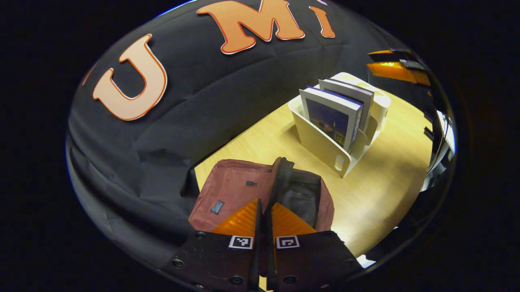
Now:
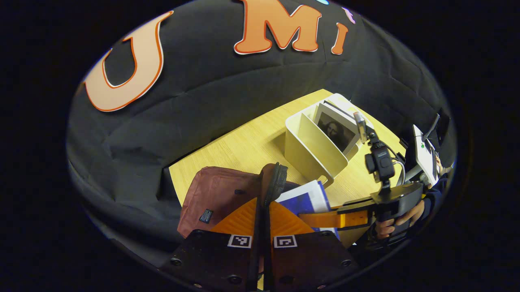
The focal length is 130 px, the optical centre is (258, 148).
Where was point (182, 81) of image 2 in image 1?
[187, 86]
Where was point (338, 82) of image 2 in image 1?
[348, 65]
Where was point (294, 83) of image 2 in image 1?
[299, 72]
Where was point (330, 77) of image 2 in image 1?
[337, 61]
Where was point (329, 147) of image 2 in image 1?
hidden
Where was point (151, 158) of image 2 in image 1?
[177, 159]
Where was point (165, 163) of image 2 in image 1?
[191, 163]
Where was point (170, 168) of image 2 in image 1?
[195, 168]
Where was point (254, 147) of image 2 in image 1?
[270, 139]
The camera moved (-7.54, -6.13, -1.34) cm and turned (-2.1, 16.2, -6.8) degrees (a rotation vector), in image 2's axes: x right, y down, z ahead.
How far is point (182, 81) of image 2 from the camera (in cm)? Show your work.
Same point in image 1: (187, 86)
Lens distortion: too large to triangulate
Estimated depth ≈ 25.3 cm
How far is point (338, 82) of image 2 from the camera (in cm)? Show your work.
Same point in image 1: (348, 65)
Lens distortion: too large to triangulate
Estimated depth ≈ 76.5 cm
